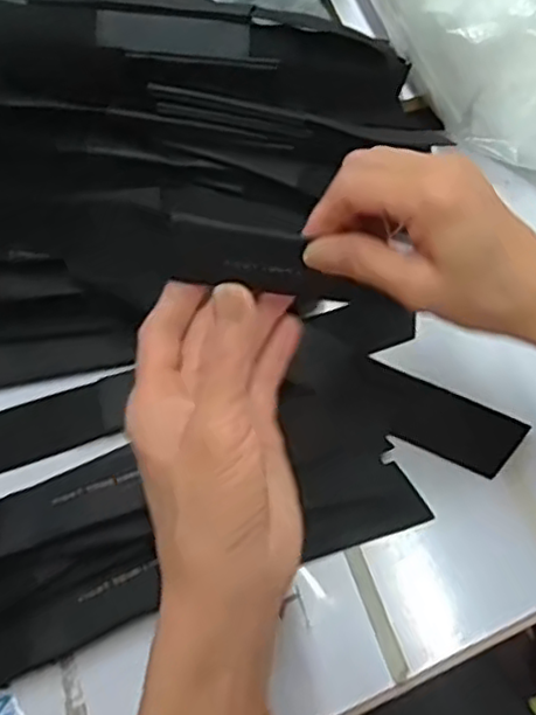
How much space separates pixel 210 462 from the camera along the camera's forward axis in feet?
0.96

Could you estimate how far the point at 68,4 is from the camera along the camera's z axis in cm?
49.9

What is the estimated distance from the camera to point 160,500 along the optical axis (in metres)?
0.31

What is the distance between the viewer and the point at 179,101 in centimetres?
47.6

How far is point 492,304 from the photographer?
11.65 inches

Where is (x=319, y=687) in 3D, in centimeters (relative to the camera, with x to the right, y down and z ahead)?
(3.2, 16.5, 43.2)

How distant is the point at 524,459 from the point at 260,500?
8.68 inches

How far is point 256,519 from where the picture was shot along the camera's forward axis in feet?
0.99

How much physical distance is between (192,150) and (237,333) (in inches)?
9.24

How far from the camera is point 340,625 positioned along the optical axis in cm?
44.1

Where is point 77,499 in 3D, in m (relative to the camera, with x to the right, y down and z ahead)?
(-0.099, 0.070, 0.447)

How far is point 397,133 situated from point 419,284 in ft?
0.78

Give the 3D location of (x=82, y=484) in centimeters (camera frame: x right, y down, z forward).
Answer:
(-9.8, 6.3, 45.3)

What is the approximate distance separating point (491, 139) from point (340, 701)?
0.36m

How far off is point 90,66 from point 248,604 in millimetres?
352

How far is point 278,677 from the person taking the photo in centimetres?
43.8

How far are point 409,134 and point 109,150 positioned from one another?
0.679ft

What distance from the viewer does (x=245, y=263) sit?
0.35 meters
